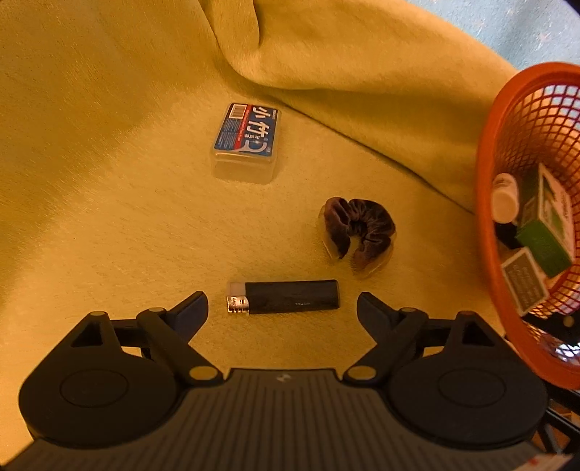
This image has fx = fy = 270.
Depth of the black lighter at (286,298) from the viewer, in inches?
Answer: 7.3 in
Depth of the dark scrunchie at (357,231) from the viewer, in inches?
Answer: 8.0 in
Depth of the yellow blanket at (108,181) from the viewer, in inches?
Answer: 8.2 in
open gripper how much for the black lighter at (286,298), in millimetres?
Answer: 22 mm
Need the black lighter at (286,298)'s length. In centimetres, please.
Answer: 8.1 cm
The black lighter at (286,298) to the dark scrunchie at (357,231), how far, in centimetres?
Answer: 7.5 cm
